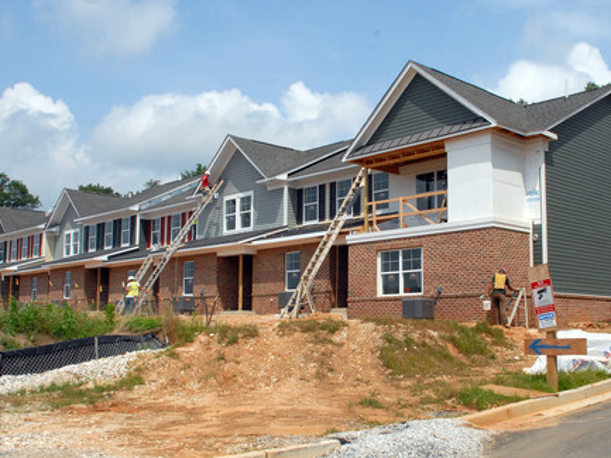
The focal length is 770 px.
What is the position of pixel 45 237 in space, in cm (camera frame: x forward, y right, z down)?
(5153, -1704, 57)

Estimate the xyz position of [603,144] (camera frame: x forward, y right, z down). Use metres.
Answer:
(27.13, 10.69, -3.04)

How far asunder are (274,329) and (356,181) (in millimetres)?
11685

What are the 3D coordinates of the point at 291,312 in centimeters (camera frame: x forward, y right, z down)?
(2763, -50, 299)

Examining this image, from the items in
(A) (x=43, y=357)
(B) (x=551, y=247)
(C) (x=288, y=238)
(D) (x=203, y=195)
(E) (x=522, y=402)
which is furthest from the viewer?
(D) (x=203, y=195)

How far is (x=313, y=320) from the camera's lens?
18.7m

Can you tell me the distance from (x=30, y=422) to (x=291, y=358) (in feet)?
20.7

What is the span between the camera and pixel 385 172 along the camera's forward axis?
28.6m

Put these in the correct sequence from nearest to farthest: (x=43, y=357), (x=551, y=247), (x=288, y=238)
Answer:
(x=43, y=357) < (x=551, y=247) < (x=288, y=238)

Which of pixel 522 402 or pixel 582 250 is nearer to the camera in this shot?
pixel 522 402

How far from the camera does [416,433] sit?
9660mm

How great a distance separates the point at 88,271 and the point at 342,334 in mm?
29564

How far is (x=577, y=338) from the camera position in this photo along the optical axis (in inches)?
501

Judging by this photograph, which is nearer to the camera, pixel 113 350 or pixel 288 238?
pixel 113 350

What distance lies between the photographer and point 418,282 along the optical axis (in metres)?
25.1

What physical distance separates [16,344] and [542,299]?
11.9 metres

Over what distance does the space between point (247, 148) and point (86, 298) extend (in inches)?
585

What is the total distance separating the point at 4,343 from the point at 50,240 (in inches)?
1391

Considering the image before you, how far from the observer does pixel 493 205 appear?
2346 cm

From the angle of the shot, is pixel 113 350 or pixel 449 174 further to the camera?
pixel 449 174

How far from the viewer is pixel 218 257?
3427 cm

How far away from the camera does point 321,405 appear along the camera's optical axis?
1347cm

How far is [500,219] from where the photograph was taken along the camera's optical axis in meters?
23.4
